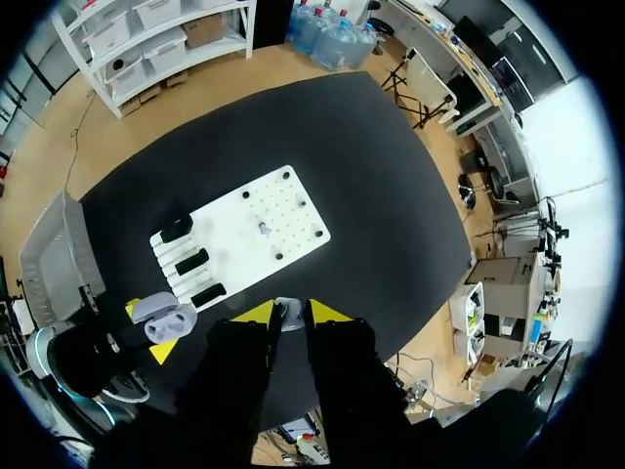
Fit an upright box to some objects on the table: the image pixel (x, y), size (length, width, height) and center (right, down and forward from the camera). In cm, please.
white pegboard tray: [261, 228], [29.8, 16.1, 2.1], [-12.6, 1.1, 32.7] cm

